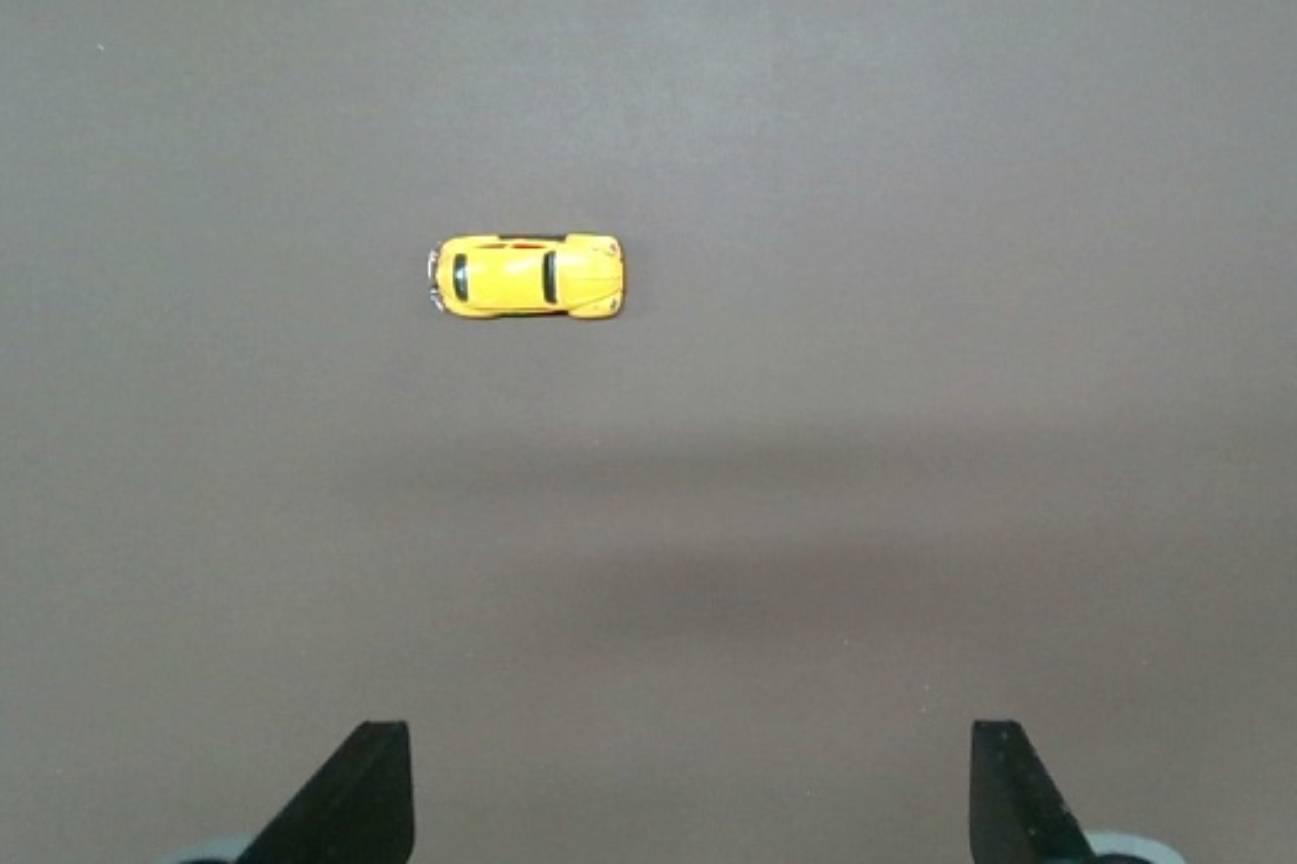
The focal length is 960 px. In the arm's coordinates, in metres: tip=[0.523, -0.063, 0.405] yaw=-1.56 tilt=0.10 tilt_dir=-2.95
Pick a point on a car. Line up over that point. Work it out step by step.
Car: at (527, 274)
Where the gripper would land: (722, 356)
Gap right in the picture ≈ -0.106 m
Gap up in the picture ≈ 0.054 m
Picture right, in the arm's axes = (cos(yaw), sin(yaw)) = (cos(-1.56), sin(-1.56)) = (0.011, -1.000)
Picture up, in the arm's axes = (-sin(yaw), cos(yaw)) = (1.000, 0.011)
Move = gap right × picture right + gap up × picture up = -0.106 × (0.011, -1.000) + 0.054 × (1.000, 0.011) = (0.053, 0.107) m
Target = tip + move = (0.523, -0.063) + (0.053, 0.107) = (0.576, 0.044) m
Distance to move = √(0.053² + 0.107²) = 0.119 m
Already lined up (within 0.02 m)? 0.119 ≥ 0.02, so no
